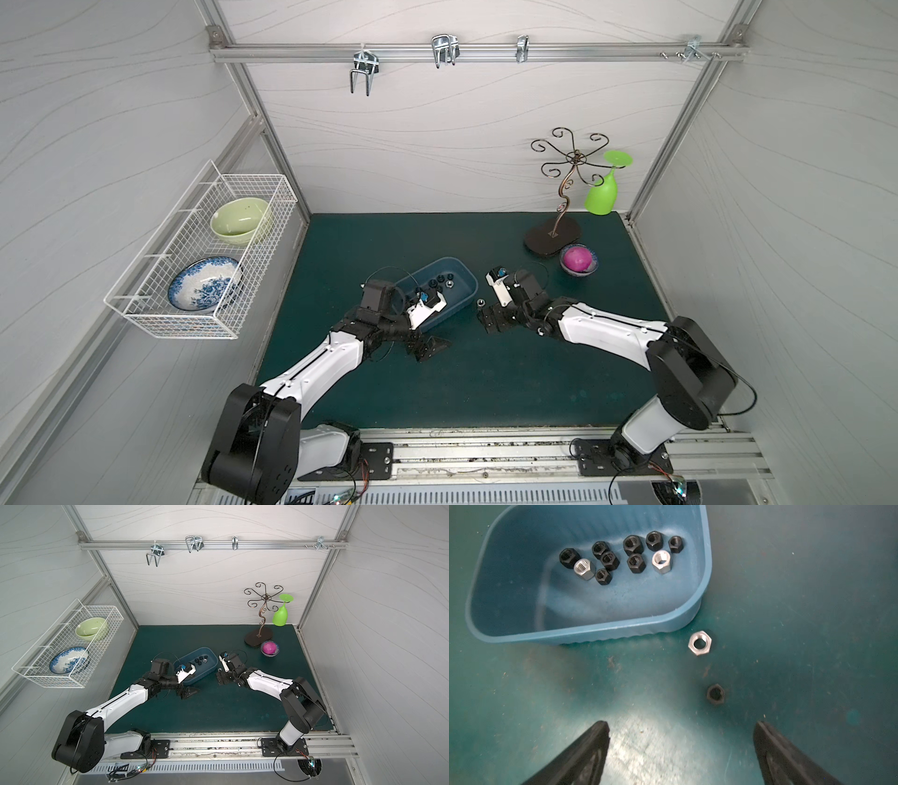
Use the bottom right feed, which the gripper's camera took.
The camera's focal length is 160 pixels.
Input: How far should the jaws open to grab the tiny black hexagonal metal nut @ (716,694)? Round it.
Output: Maybe 2 cm.
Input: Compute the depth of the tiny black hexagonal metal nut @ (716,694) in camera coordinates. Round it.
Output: 17 cm.
